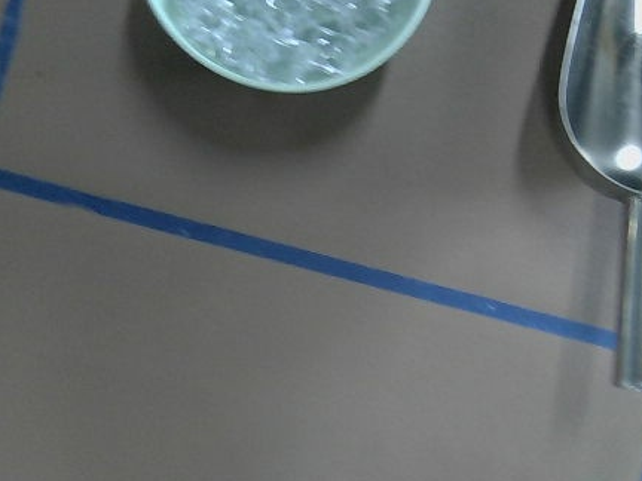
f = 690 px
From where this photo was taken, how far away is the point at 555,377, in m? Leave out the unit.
0.377
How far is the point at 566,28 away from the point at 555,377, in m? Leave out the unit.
0.194
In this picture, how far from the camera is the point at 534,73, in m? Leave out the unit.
0.374
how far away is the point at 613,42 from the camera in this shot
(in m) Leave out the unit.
0.352
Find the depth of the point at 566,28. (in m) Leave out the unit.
0.374
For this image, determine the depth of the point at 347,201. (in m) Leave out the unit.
0.369
